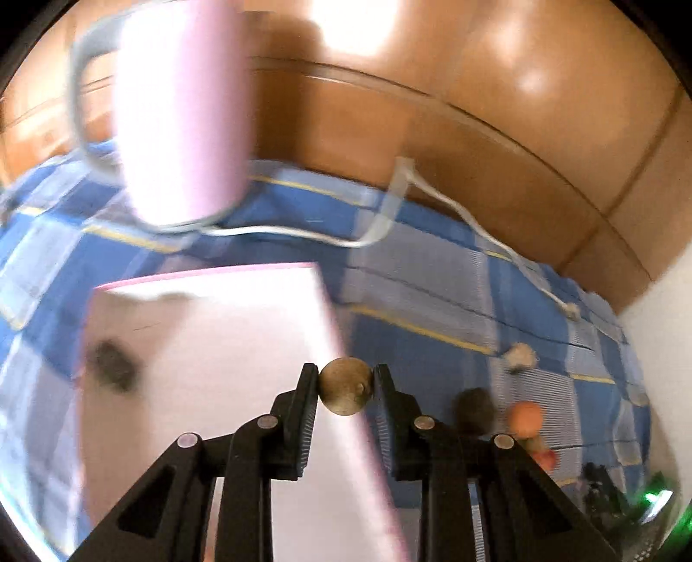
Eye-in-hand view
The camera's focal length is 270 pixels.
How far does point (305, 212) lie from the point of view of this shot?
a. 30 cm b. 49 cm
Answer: a
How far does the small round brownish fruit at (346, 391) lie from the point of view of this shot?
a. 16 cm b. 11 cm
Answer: b
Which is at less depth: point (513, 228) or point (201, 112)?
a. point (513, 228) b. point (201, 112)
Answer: b
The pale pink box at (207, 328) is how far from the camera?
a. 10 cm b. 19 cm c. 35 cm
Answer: b
